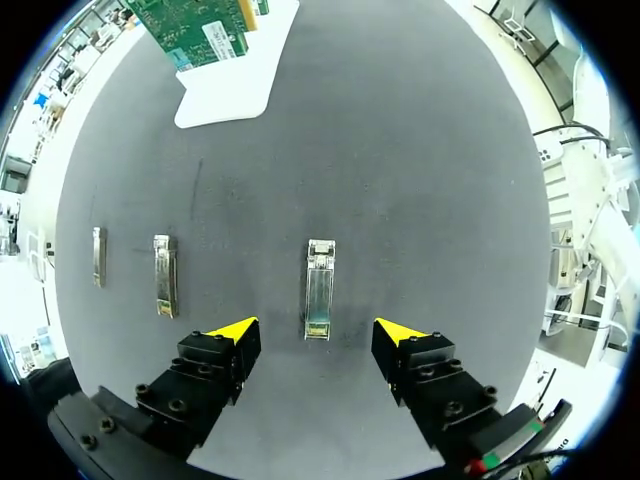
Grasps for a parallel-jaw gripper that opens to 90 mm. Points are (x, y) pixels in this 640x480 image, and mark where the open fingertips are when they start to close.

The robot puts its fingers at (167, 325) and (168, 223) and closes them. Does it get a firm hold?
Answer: Yes

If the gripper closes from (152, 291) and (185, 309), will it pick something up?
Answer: Yes

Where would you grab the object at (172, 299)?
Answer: [[166, 324], [170, 223]]

